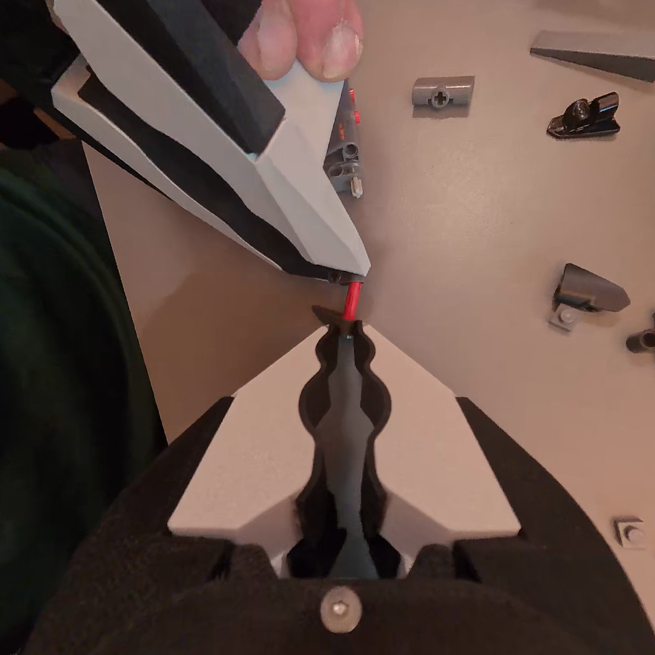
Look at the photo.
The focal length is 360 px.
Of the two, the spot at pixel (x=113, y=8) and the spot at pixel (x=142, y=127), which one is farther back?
The spot at pixel (x=142, y=127)
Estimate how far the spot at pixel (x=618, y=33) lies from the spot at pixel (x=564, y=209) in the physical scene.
~2.9 inches
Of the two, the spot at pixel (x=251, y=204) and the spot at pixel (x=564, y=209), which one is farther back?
The spot at pixel (x=564, y=209)
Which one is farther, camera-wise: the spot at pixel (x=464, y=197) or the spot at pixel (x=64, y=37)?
The spot at pixel (x=464, y=197)
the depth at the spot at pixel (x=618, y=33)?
~5.8 inches
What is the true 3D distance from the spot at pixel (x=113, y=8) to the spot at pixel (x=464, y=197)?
~5.0 inches
